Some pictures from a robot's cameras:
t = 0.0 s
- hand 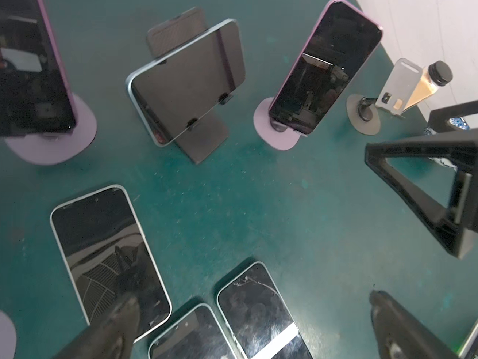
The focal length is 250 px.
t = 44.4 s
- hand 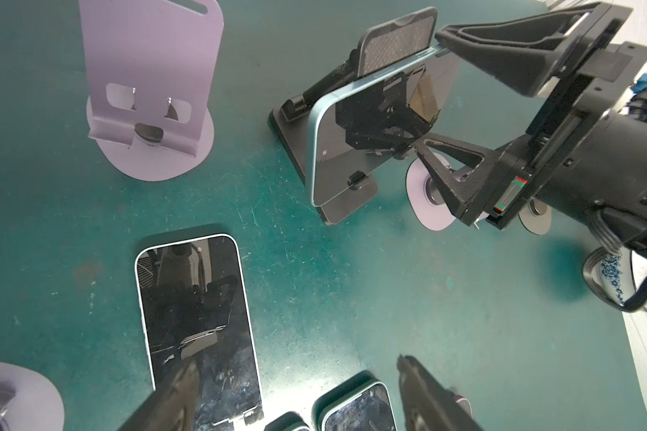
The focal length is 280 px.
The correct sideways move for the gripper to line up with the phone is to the left.
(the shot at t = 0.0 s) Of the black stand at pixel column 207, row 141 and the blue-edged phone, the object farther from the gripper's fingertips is the black stand.
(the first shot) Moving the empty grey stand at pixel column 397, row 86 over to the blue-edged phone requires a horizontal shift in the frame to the left.
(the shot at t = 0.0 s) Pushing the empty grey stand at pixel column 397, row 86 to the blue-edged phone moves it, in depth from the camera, closer
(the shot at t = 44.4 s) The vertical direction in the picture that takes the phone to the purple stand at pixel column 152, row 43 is up.
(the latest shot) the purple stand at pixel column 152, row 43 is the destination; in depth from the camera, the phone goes closer
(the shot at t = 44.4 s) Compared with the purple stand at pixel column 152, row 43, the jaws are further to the right in the image.
